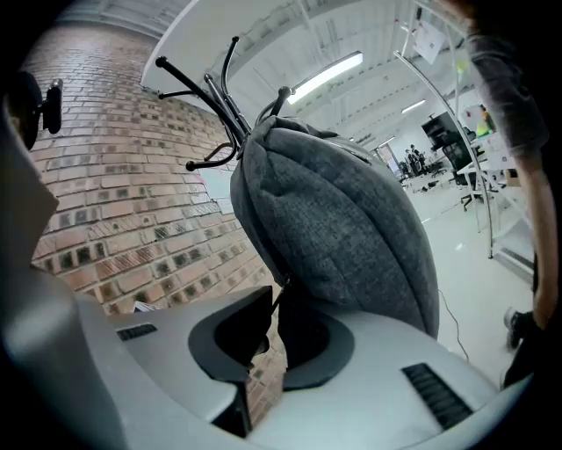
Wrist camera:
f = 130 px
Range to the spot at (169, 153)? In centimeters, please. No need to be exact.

about 54 cm

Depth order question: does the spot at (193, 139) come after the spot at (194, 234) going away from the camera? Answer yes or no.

yes

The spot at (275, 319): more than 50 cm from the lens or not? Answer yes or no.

yes

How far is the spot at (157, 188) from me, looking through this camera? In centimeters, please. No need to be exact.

about 44 cm

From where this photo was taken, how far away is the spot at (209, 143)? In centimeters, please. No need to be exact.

about 84 cm

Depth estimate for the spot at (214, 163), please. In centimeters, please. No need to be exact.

about 25 cm

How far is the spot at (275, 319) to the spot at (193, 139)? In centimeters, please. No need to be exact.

about 124 cm

